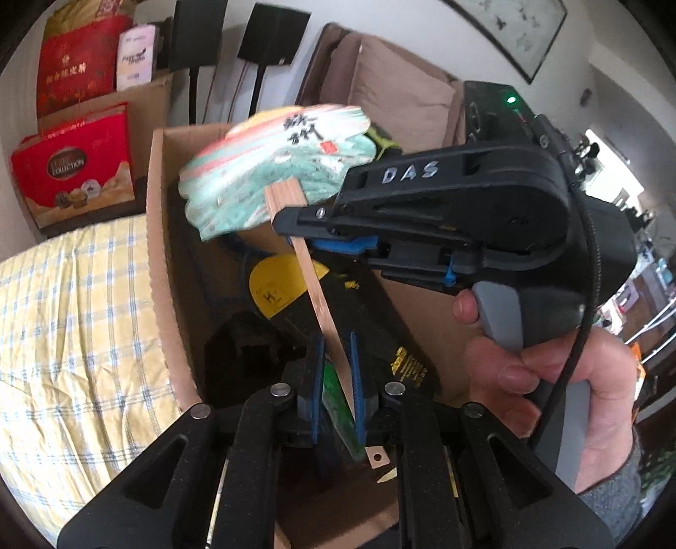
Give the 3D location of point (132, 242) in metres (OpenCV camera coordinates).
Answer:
(-0.239, -0.037, 0.237)

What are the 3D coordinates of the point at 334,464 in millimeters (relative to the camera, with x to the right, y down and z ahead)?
(0, 153, 167)

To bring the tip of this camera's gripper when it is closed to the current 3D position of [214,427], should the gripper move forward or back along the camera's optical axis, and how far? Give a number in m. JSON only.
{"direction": "back", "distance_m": 0.069}

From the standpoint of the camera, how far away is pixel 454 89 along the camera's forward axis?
0.92m

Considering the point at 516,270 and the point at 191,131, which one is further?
the point at 191,131

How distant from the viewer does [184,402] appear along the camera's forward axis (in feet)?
0.30

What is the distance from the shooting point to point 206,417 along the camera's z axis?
2.49 inches

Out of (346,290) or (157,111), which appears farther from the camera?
(157,111)

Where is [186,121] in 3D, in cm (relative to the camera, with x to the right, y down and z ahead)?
(-51.8, -53.1, 69.1)

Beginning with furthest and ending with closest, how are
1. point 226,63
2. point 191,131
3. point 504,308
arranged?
point 226,63 → point 191,131 → point 504,308

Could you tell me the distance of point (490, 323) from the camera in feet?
0.32

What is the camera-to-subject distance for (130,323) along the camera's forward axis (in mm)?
190

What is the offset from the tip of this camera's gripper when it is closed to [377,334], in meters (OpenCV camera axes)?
(0.042, 0.024, 0.116)

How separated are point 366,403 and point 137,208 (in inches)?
26.15

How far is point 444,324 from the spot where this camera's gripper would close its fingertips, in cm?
16.1

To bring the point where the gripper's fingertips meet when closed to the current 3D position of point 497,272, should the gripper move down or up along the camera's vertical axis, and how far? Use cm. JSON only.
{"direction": "up", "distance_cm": 3.5}

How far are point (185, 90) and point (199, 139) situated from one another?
2.188ft

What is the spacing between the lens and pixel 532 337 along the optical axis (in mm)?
84

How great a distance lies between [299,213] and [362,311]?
0.15 m

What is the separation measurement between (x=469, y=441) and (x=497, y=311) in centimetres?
6.0

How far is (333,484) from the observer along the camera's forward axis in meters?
0.16

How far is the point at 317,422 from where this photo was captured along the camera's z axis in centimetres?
6.9

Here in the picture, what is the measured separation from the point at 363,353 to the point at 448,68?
5.003 feet

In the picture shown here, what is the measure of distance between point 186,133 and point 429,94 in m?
0.99

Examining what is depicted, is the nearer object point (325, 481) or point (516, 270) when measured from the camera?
point (516, 270)

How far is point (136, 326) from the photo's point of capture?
0.19 meters

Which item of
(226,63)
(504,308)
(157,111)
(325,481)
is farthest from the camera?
(226,63)
